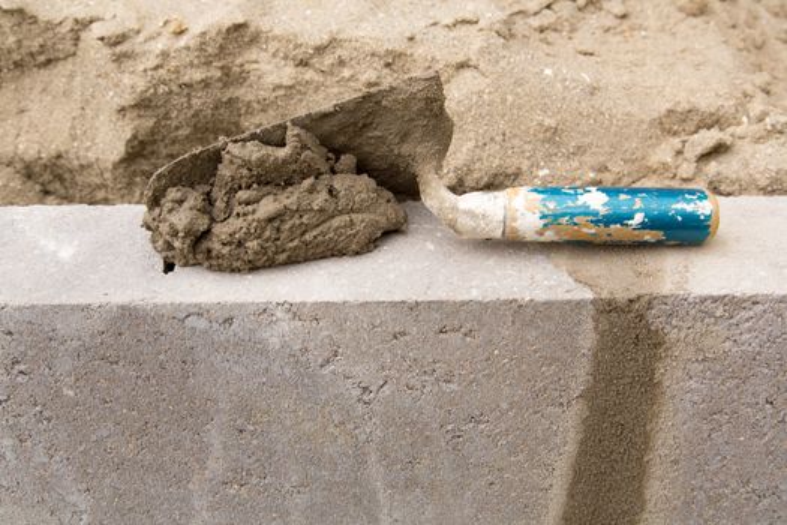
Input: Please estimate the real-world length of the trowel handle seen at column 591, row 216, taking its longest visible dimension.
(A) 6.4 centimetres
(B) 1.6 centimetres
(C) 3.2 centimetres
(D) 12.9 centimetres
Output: D
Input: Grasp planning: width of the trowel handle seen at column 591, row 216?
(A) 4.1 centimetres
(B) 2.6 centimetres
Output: B
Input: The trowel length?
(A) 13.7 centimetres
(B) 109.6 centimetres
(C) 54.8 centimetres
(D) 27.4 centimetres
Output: D
